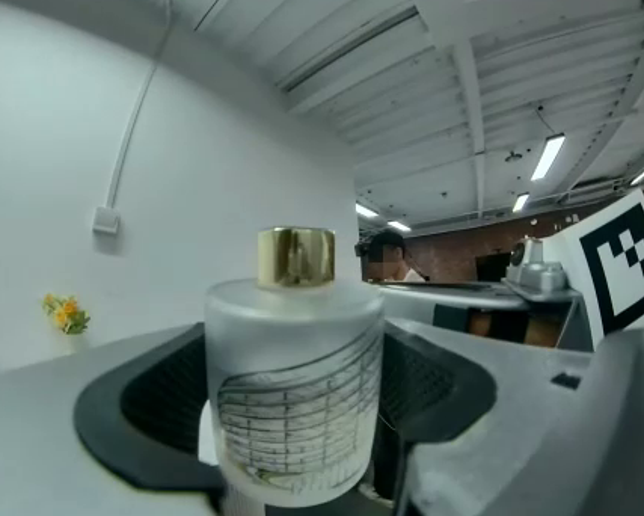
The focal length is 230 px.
Range to the surface at (441, 237)? The range from the camera to the surface at (441, 237) is 596 cm.
What depth does the camera see the bottle located at (294, 399) at? Along the camera's viewing axis, the bottle located at (294, 399) is 7 cm out.
Estimate the distance that separates the bottle located at (294, 399) and the surface at (359, 36). Taking depth into account, the bottle located at (294, 399) and the surface at (359, 36) are 183 cm apart.
depth from camera for the surface at (371, 180) From where the picture was taken, the surface at (371, 180) is about 351 cm away.
